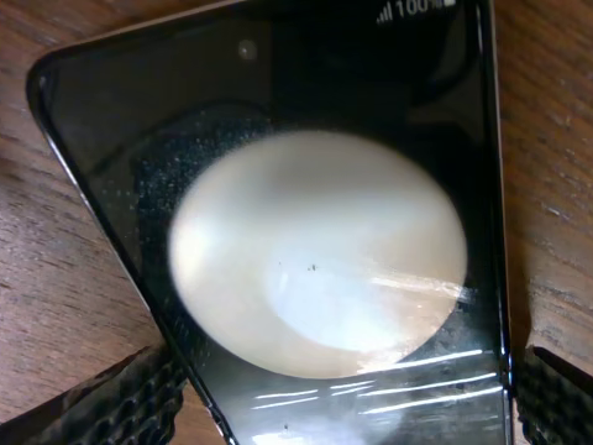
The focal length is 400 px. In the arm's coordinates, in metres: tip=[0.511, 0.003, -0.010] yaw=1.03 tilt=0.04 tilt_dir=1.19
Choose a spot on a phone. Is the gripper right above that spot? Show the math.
Phone: at (155, 97)
Spot straight below the gripper: (353, 365)
Offset right in the image ≈ -0.033 m
Offset up in the image ≈ 0.062 m
Image right, in the arm's axes = (cos(yaw), sin(yaw)) = (cos(1.03), sin(1.03)) = (0.515, 0.857)
Image up, in the arm's axes = (-sin(yaw), cos(yaw)) = (-0.857, 0.515)
Move = offset right × image right + offset up × image up = -0.033 × (0.515, 0.857) + 0.062 × (-0.857, 0.515) = (-0.070, 0.004) m
Goal = tip + move = (0.511, 0.003) + (-0.070, 0.004) = (0.441, 0.007) m
Distance to move = √((-0.070)² + 0.004²) = 0.070 m
Lined up (within 0.02 m)? 0.070 ≥ 0.02, so no
